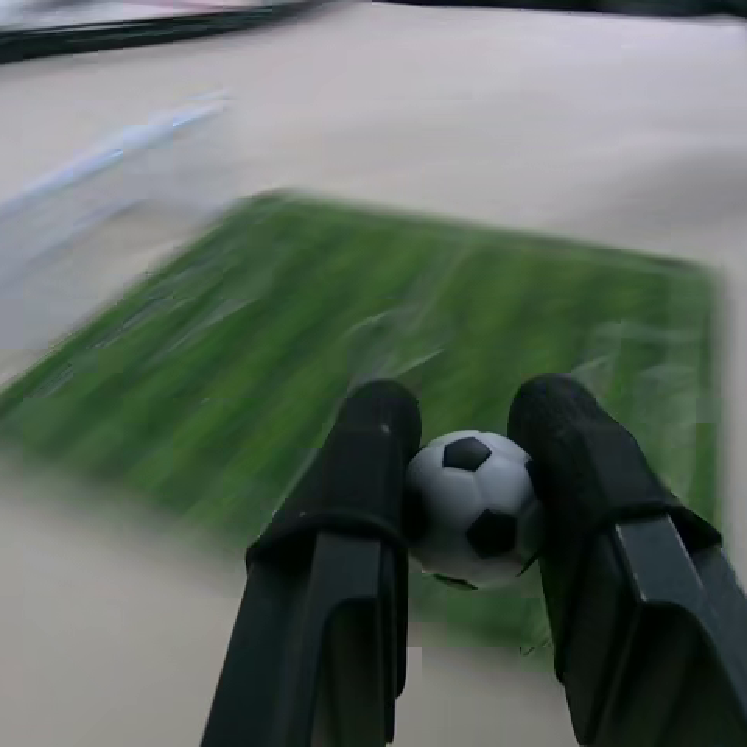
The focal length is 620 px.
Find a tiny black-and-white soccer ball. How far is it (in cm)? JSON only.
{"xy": [472, 506], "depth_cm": 7.8}
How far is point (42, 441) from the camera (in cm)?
20.2
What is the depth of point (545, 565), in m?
0.08
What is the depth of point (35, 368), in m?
0.23
